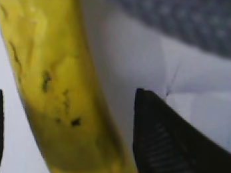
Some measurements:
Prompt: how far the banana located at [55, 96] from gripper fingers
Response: 1.3 centimeters

